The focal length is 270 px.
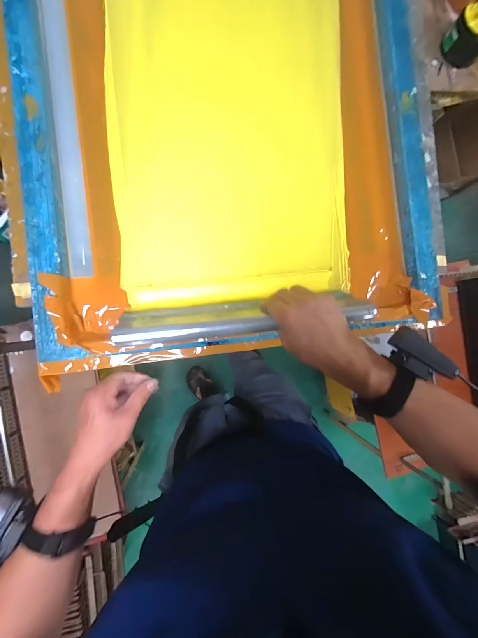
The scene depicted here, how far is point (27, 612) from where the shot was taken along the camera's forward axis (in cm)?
27.9

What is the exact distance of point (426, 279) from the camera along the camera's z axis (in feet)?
1.640

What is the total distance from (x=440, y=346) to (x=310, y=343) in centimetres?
101.0

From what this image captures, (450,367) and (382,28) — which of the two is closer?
(450,367)

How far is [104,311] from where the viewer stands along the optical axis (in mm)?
450

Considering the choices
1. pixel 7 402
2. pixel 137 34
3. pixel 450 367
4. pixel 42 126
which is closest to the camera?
pixel 450 367

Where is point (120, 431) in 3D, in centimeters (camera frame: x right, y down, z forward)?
(-14.5, 13.8, 33.3)

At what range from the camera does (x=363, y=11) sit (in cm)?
51.6

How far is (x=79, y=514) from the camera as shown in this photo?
1.017 ft

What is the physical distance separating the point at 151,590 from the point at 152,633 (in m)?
0.027

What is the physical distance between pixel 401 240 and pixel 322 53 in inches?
15.04

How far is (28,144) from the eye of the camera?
416 millimetres

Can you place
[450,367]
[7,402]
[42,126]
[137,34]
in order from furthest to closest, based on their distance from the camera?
[7,402]
[137,34]
[42,126]
[450,367]

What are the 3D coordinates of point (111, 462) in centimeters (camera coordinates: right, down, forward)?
(-37.1, 41.9, 79.1)

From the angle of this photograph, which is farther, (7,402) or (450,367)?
(7,402)

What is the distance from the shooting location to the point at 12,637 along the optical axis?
0.270 metres

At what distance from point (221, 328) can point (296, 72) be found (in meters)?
0.514

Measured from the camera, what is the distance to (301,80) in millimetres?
507

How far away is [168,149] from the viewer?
0.482 meters

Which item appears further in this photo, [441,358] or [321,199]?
[321,199]

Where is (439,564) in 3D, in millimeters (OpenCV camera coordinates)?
(137, 167, 185)

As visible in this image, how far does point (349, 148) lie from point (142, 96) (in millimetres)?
380

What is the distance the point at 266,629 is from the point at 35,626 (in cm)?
29.5
